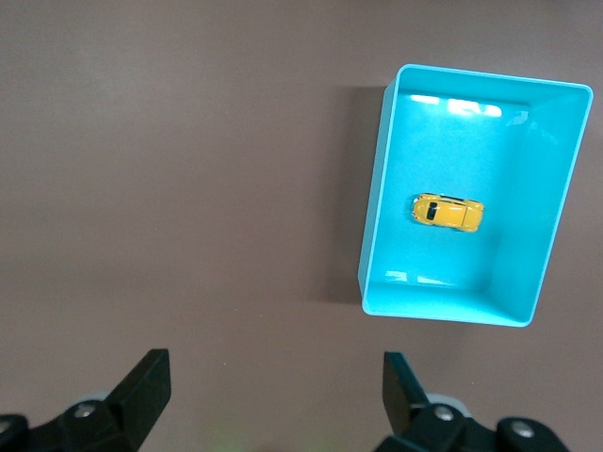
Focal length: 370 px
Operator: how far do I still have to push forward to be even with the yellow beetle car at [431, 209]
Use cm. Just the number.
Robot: 37.2
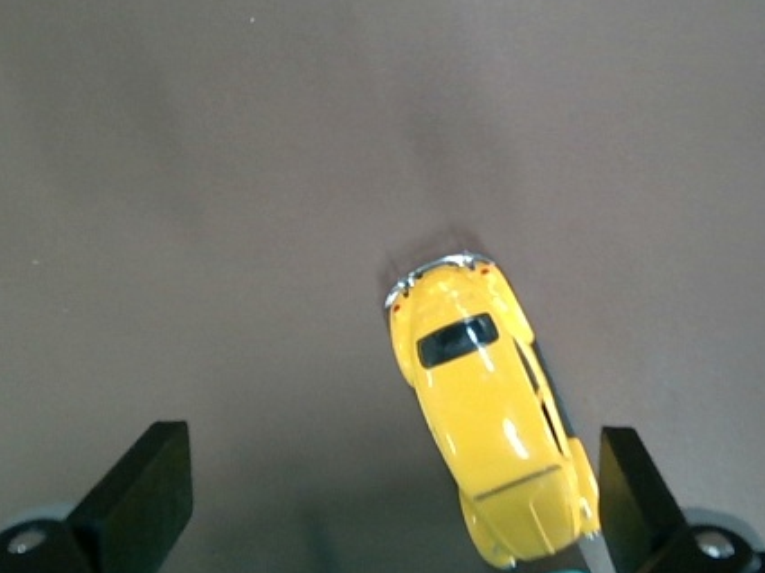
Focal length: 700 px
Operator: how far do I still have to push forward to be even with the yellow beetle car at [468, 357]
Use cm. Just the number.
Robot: 6.3
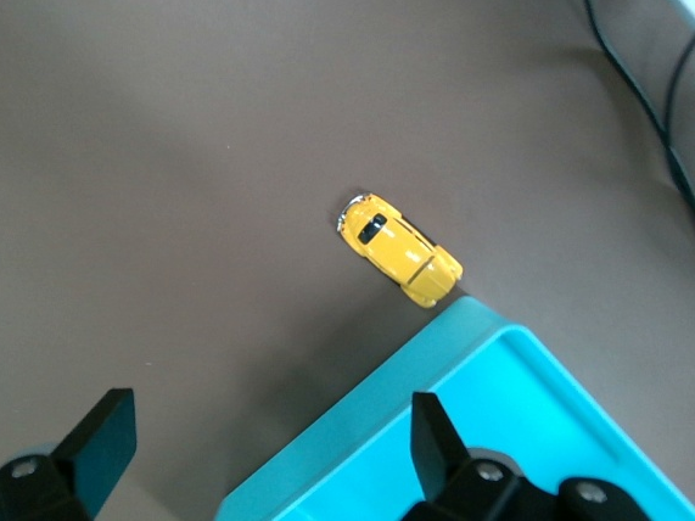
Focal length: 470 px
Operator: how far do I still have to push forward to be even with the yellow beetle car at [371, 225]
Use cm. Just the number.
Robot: 20.9
